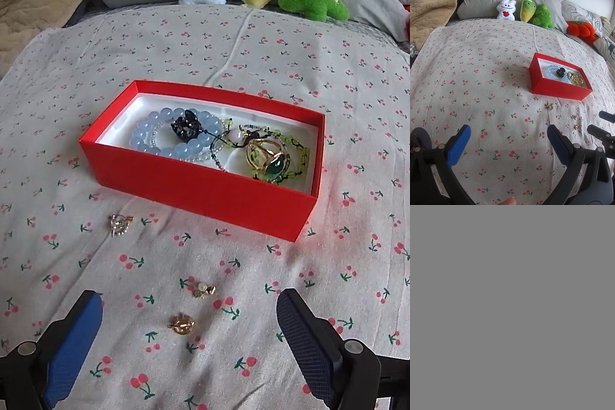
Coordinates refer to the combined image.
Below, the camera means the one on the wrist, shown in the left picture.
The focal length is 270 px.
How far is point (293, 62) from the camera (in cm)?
30.4
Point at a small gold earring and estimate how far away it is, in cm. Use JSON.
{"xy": [181, 324], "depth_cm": 16.6}
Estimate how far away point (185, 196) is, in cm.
19.6
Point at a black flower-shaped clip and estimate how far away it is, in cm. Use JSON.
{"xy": [186, 125], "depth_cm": 19.9}
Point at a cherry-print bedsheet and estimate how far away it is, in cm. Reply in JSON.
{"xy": [407, 132], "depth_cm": 23.9}
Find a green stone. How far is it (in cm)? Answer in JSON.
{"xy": [275, 168], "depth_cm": 17.5}
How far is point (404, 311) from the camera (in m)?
0.141
